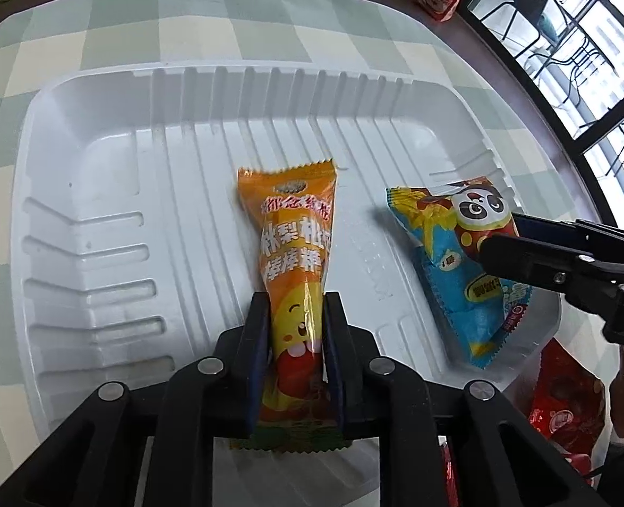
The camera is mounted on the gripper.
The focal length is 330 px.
> Of pixel (528, 396) and pixel (221, 445), which has the smaller depth?
Pixel (221, 445).
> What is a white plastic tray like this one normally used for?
It is normally used for holding or carrying food and other small items.
> Which is farther away in this picture, pixel (34, 188) or pixel (78, 206)?
Pixel (78, 206).
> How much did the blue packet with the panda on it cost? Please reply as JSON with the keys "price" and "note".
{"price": null, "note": "The photo doesn't show what the packet cost, so I can't tell."}
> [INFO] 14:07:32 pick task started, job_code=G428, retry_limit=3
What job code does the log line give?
The job code in the log line is G428.
> depth check: pixel (376, 259) vs the white plastic tray at (135, 176), which is farther
Pixel (376, 259).
> How far into the scene is the orange tube-shaped snack packet at (297, 229), counting from the camera? No need to be exact.
116 millimetres.
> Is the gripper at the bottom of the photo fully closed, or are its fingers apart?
Fingers apart, around a packet
